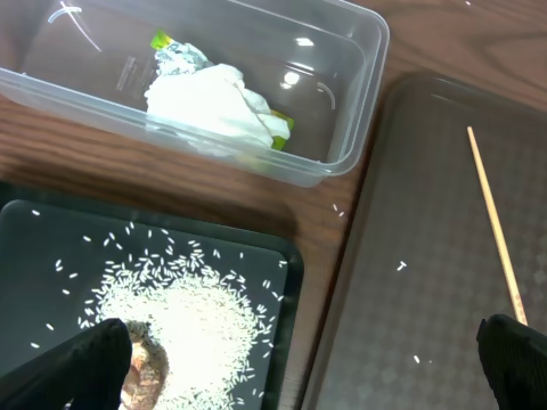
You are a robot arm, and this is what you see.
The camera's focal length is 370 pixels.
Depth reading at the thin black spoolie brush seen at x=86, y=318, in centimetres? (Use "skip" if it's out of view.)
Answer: skip
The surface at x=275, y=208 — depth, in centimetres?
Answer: 34.4
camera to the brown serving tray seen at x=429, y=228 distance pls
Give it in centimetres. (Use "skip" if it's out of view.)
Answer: 34.3
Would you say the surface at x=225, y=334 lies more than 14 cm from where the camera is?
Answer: yes
